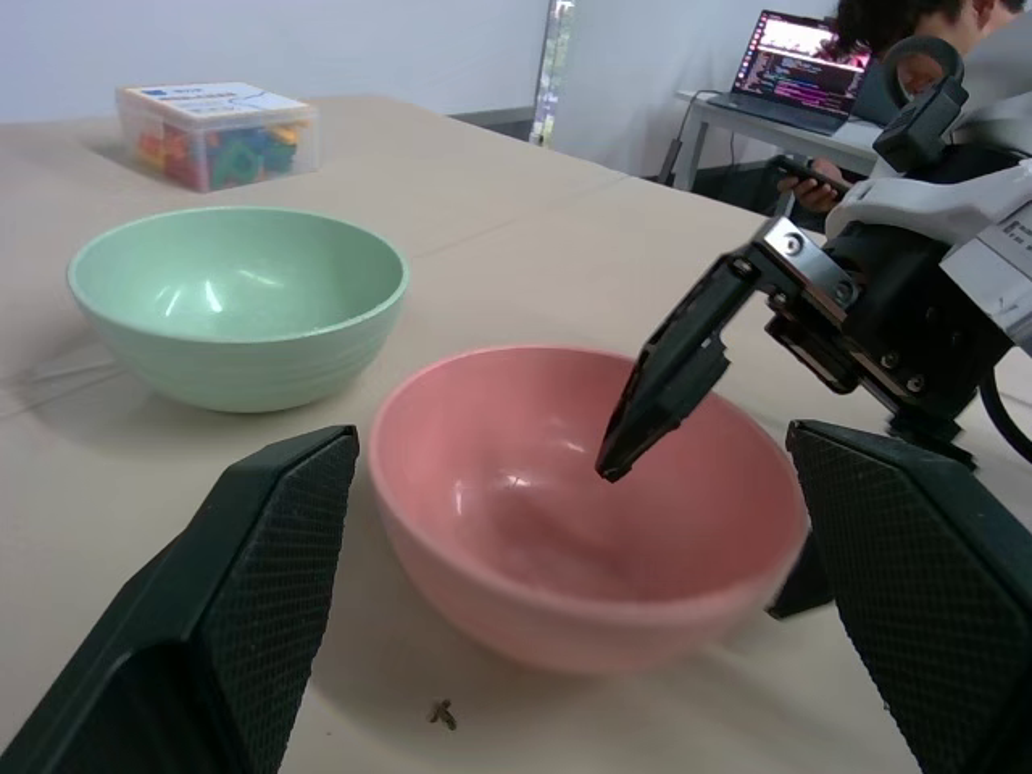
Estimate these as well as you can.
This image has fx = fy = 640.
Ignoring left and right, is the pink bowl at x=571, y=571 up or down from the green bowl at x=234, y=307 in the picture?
down
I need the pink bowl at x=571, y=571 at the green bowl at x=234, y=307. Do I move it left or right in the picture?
left
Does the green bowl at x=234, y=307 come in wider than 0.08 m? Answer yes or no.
Yes.
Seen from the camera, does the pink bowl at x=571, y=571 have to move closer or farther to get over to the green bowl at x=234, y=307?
farther
